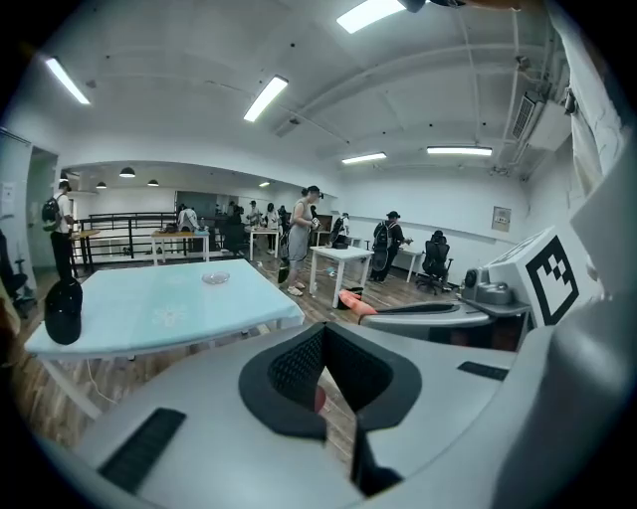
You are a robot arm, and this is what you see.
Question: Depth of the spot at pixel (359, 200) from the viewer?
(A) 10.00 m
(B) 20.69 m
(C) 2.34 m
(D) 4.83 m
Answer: (D) 4.83 m

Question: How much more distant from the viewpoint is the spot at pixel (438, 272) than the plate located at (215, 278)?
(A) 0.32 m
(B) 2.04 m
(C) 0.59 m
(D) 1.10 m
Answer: (B) 2.04 m

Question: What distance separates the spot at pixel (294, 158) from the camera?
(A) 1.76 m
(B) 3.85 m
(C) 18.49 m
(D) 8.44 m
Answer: (B) 3.85 m

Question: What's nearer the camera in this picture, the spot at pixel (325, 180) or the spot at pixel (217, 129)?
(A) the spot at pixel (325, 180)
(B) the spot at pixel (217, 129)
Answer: (B) the spot at pixel (217, 129)

